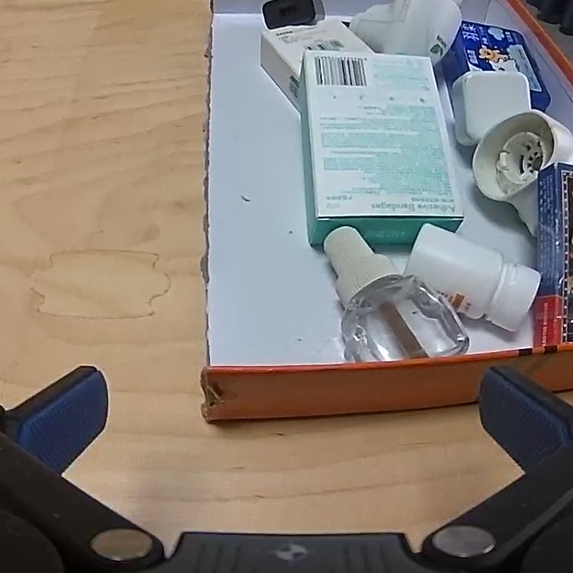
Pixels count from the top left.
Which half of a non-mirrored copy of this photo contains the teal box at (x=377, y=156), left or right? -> right
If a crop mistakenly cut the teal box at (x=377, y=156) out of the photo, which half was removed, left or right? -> right
